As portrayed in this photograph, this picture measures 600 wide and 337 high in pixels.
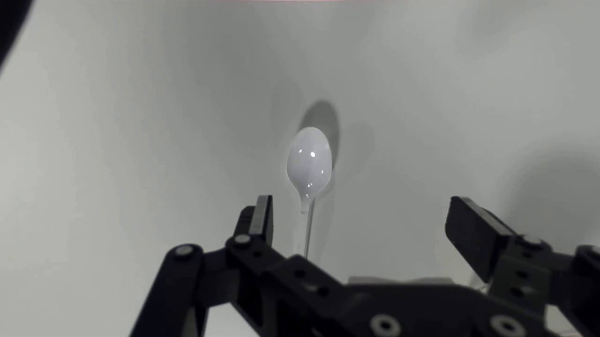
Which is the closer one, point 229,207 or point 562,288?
point 562,288

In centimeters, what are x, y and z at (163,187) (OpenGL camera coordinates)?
(-11.3, -1.7, -27.6)

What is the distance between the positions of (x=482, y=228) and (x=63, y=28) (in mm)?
337

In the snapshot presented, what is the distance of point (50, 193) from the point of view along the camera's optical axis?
11.30 inches

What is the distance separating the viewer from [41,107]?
28.0 centimetres

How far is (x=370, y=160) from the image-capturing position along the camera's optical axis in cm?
25.6

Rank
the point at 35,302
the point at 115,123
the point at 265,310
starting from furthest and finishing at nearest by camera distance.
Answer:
1. the point at 35,302
2. the point at 115,123
3. the point at 265,310

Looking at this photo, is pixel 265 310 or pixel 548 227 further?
pixel 548 227

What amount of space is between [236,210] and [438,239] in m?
0.166

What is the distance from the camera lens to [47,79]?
27.7 centimetres

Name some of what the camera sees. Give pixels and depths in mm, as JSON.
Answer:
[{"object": "white plastic spoon", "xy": [309, 161], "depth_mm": 259}]

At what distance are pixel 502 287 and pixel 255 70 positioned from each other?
0.223 m

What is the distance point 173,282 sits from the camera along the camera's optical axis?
9.2cm

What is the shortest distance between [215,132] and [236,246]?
173mm

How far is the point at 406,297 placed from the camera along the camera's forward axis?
3.23 inches

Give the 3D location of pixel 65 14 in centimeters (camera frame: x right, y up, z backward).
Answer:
(-19.3, 12.9, -27.0)

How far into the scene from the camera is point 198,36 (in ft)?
0.854

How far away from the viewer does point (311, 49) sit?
0.252 metres
